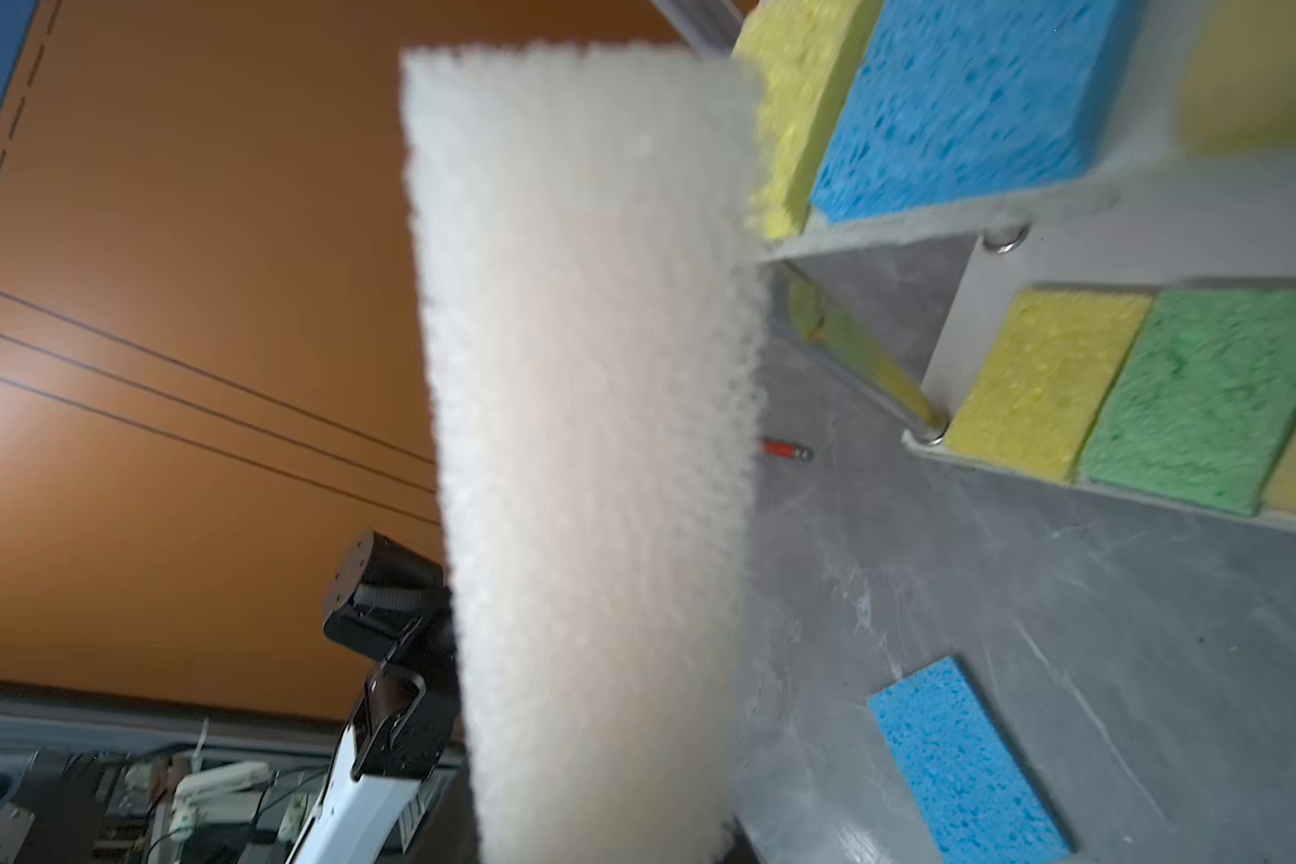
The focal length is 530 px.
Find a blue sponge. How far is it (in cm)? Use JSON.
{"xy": [994, 830], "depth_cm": 35.8}
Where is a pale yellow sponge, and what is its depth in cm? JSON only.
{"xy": [1021, 427], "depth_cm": 36.5}
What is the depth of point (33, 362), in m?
0.511
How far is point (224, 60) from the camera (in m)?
0.504
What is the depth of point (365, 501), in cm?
68.2
